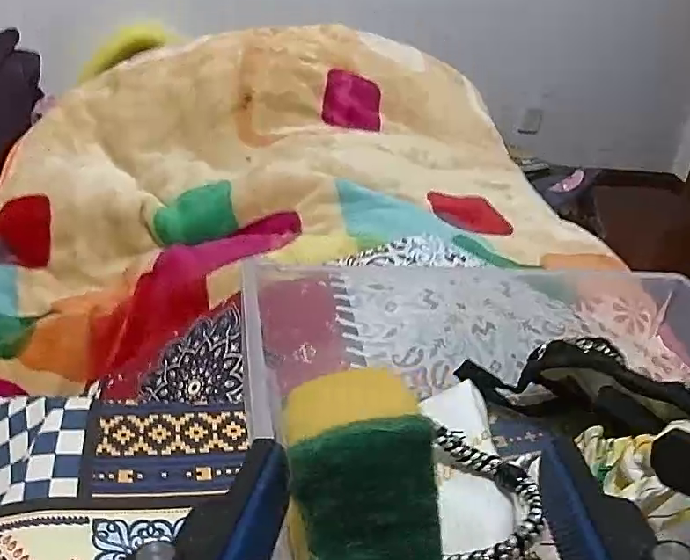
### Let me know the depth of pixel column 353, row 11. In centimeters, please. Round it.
About 142 cm

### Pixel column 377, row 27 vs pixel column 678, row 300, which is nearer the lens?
Pixel column 678, row 300

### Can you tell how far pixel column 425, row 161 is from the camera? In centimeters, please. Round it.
About 69 cm

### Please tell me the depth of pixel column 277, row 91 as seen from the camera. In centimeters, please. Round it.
About 68 cm

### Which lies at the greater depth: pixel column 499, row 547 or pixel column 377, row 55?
Pixel column 377, row 55

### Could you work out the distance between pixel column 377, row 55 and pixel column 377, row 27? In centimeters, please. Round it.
About 83 cm

